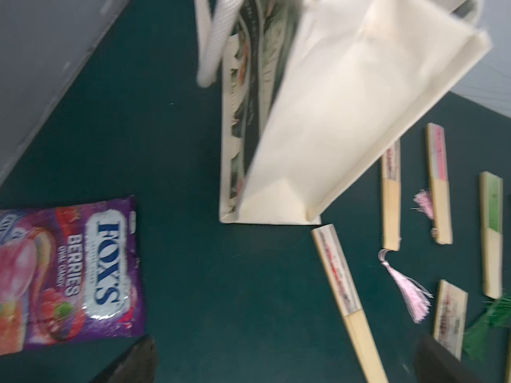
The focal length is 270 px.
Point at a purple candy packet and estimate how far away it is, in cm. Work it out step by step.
Position in the image: (47, 278)
Edge pixels: (22, 209), (35, 346)
Size in the image = √((35 − 22)² + (346 − 209)²) = 138 px
Real size ≈ 11.8 cm
Depth = focal length × real size / size in the image = 270 × 11.8 / 138 = 23.1 cm
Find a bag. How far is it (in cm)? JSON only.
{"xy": [342, 53], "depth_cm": 14.7}
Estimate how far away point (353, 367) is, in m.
0.31
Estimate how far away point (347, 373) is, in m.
0.30
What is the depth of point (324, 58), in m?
0.15
